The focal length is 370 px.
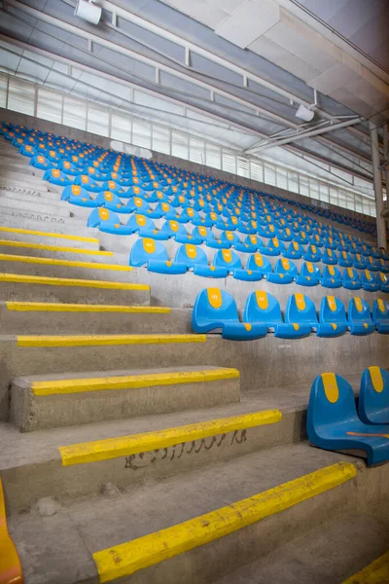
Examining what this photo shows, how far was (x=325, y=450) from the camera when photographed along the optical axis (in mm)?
1296

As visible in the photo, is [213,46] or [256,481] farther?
[213,46]

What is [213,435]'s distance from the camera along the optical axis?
3.63 feet

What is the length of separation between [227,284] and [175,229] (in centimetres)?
104

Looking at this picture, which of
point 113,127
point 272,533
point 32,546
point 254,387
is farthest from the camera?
point 113,127

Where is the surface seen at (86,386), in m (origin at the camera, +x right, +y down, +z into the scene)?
(-0.32, 0.28, 1.09)

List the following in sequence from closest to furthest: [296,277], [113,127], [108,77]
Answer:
[296,277]
[108,77]
[113,127]

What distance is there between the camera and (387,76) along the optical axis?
232 inches

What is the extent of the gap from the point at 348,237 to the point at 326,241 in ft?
5.70

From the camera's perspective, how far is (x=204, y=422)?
1131 mm

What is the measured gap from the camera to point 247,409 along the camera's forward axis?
1.34 meters

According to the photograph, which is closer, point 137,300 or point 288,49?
point 137,300

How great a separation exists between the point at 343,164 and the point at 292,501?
36.3 ft

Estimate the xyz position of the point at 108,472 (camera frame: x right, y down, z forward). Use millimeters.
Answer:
(-218, 458, 932)

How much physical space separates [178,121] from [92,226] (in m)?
6.76

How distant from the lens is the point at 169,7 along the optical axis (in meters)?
4.94

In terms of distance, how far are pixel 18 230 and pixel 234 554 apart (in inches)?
83.4

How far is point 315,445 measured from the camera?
1.33m

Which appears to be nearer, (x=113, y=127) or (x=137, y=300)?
(x=137, y=300)

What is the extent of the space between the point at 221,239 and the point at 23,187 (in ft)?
6.58

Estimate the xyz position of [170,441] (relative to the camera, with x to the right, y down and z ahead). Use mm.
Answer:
(-66, 413, 1017)

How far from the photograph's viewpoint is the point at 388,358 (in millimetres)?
2695

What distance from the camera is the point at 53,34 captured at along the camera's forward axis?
5840mm
